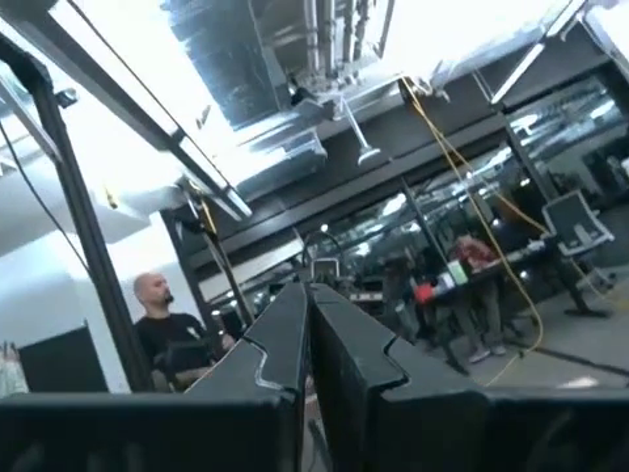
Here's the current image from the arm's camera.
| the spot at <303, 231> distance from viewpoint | 4.99 m |
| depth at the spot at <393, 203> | 5.00 m |
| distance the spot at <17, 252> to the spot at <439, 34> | 4.13 m |
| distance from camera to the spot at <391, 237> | 4.95 m |
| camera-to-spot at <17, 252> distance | 3.28 m |
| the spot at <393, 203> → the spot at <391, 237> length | 0.39 m |
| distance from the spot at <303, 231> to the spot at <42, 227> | 2.68 m |
